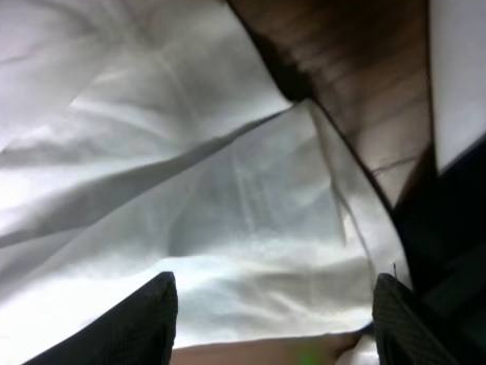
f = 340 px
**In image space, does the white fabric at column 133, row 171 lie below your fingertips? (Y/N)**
N

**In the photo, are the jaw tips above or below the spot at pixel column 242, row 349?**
above

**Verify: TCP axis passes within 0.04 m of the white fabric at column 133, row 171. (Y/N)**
N

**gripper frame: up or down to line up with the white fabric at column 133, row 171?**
up

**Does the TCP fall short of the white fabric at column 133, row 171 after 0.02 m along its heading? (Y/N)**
Y

